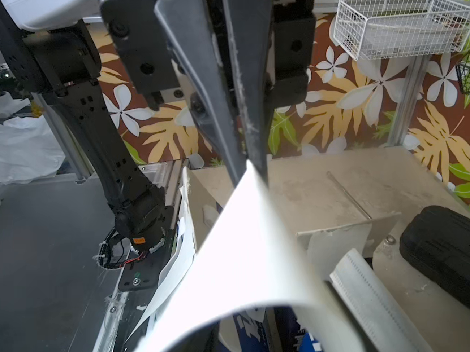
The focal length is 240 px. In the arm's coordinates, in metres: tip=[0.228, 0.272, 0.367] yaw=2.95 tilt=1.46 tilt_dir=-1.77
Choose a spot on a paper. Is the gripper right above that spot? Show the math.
Paper: pixel (226, 281)
Spot straight below the gripper: (268, 294)
Error right in the picture ≈ -0.010 m
Error up in the picture ≈ -0.020 m, after correcting for the viewing angle (in raw pixels, the point is above the landing spot)
Picture right, in the arm's axes = (cos(yaw), sin(yaw)) = (cos(2.95), sin(2.95)) = (-0.982, 0.190)
Picture up, in the arm's axes = (-sin(yaw), cos(yaw)) = (-0.190, -0.982)
Move = error right × picture right + error up × picture up = -0.010 × (-0.982, 0.190) + (-0.020) × (-0.190, -0.982) = (0.014, 0.018) m
Goal = tip + move = (0.228, 0.272) + (0.014, 0.018) = (0.242, 0.290) m
Distance to move = √(0.014² + 0.018²) = 0.023 m
Lined up (within 0.02 m)? 0.023 ≥ 0.02, so no
